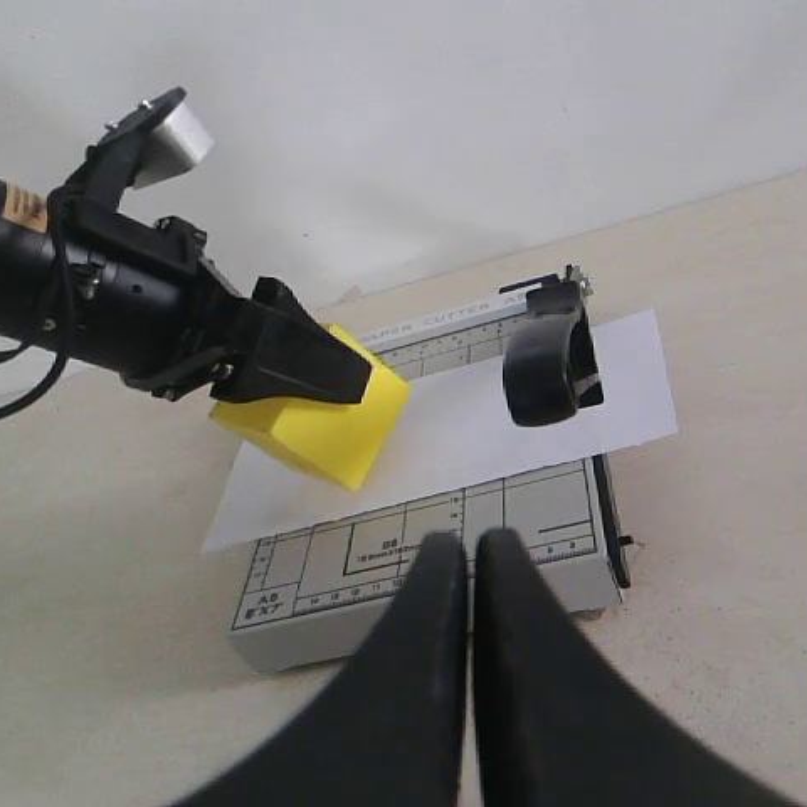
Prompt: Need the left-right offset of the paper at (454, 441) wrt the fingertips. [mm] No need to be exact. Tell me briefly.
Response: Close to 6 mm left.

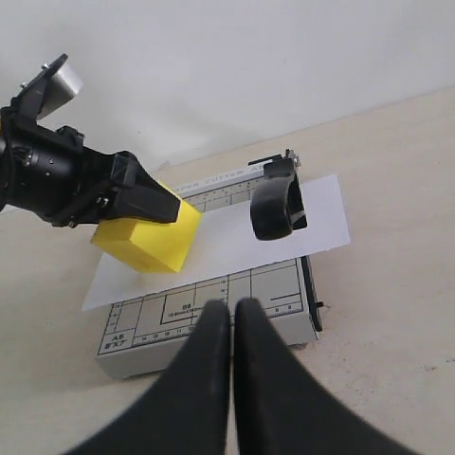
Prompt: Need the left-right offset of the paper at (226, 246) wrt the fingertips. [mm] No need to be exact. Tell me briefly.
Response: Close to 3 mm left.

